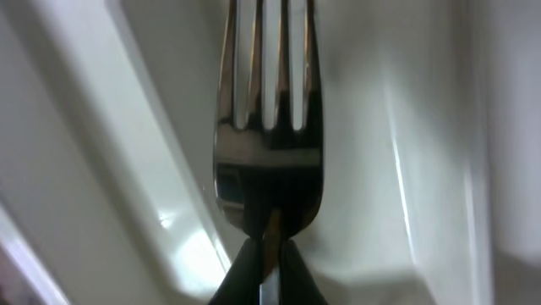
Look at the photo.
viewer distance to the surface at (104,238): 7.4 inches
the surface at (104,238) ↔ the surface at (385,186) distance: 7.3 inches
dist the surface at (98,136) to the surface at (345,57): 5.7 inches
lens-to-surface at (144,122) distance: 6.1 inches
the surface at (98,136) distance from lens: 6.4 inches
depth at the surface at (369,36): 4.8 inches
